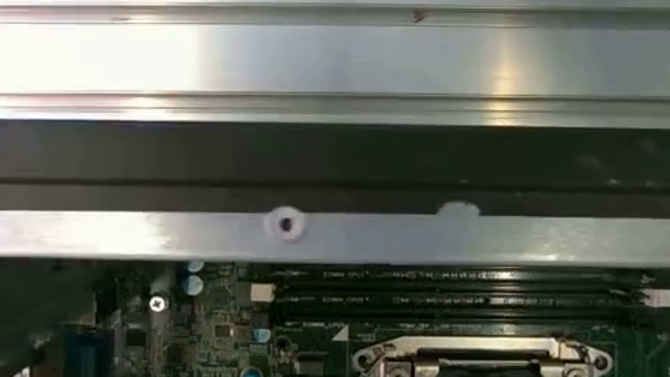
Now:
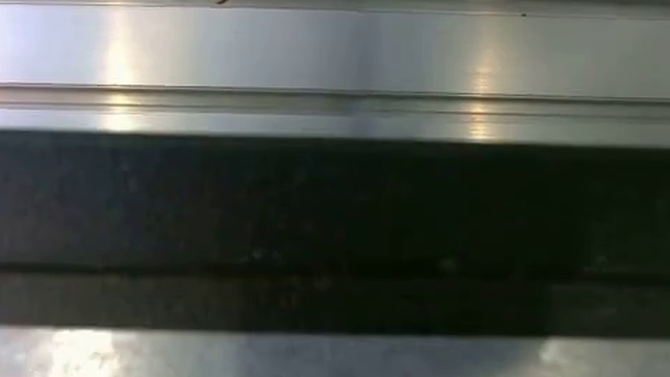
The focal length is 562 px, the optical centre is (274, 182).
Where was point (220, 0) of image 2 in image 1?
[416, 20]
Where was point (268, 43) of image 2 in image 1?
[458, 55]
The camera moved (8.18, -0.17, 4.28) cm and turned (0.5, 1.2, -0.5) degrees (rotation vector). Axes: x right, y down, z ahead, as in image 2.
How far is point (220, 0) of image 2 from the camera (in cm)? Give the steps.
In image 1: (416, 20)
Lens distortion: small
With the camera's turn undone = (416, 20) rotated by (-0.5, -1.2, 0.5) degrees = (405, 27)
Parallax in x = 405 − 220 = 185 px
Pixels from centre = 405 − 274 = 131 px
Depth = (focal length × move right − pixels from centre × move ahead) ÷ parallax = (562 × 8.18 − 131 × 4.28) ÷ 185 = (4597.16 − 560.68) ÷ 185 = 4036.48 ÷ 185 = 21.8 cm
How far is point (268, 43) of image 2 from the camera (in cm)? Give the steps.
In image 1: (458, 55)
Lens distortion: small
With the camera's turn undone = (458, 55) rotated by (-0.5, -1.2, 0.5) degrees = (446, 63)
Parallax in x = 446 − 268 = 178 px
Pixels from centre = 446 − 274 = 172 px
Depth = (focal length × move right − pixels from centre × move ahead) ÷ parallax = (562 × 8.18 − 172 × 4.28) ÷ 178 = (4597.16 − 736.16) ÷ 178 = 3861 ÷ 178 = 21.7 cm
